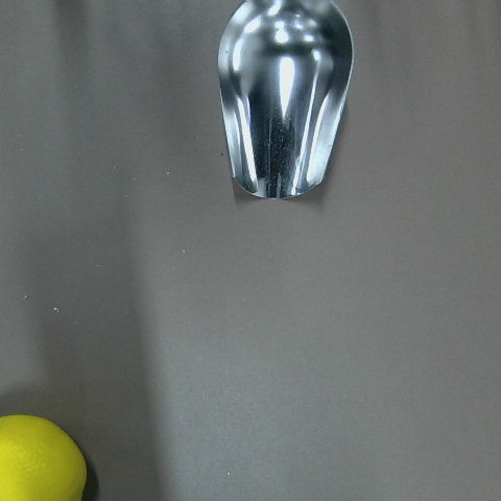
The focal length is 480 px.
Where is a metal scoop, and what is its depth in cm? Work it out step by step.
Location: (285, 49)
Endpoints: (221, 99), (344, 99)
Apparent size = 344 - 221 = 123 px
Real size ≈ 9.1 cm
Distance from the camera = focal length × real size / apparent size = 480 × 9.1 / 123 = 35.5 cm
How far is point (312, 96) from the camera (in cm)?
35.9
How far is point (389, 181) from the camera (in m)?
0.379
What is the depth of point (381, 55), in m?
0.377
